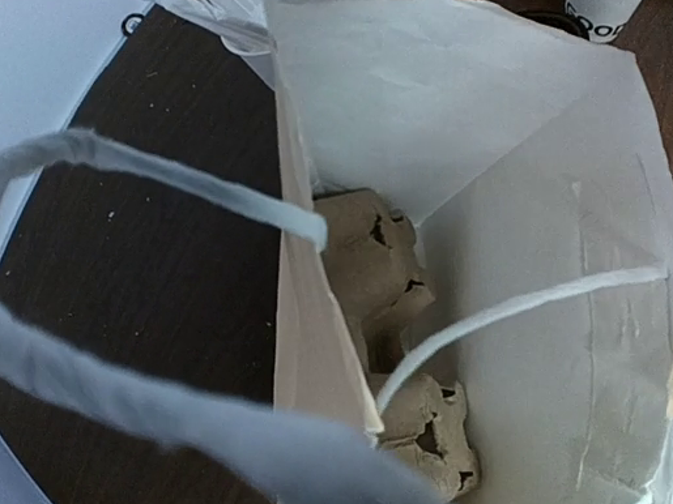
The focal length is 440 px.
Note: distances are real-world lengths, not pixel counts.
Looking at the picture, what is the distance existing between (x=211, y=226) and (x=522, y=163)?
304 mm

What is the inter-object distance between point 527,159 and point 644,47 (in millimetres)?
314

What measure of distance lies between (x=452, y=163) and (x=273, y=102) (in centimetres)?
25.6

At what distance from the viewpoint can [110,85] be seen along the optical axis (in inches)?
20.13

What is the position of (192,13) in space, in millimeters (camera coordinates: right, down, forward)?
(-88, -145, 232)

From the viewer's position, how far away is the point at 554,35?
15.3cm

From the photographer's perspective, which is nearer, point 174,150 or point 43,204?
point 174,150

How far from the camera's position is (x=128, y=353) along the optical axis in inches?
16.55

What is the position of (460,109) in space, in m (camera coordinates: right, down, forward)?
(0.060, -0.071, 0.202)

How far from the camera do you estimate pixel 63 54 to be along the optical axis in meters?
0.484

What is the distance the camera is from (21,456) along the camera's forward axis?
1.442ft

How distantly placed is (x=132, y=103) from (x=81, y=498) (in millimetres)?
482

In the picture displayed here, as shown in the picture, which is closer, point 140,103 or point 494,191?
point 494,191

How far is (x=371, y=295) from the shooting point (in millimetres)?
225

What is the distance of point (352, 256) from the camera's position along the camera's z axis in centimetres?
22.8

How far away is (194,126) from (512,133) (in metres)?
0.357

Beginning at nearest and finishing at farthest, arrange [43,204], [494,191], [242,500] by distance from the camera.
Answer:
[494,191], [242,500], [43,204]

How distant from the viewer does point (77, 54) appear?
503 millimetres

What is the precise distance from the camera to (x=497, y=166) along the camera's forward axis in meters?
0.234

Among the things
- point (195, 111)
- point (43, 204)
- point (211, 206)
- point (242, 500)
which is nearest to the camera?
point (242, 500)

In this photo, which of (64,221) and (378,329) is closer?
(378,329)

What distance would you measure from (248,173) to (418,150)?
232 mm

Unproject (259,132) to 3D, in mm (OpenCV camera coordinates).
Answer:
(-79, -121, 432)
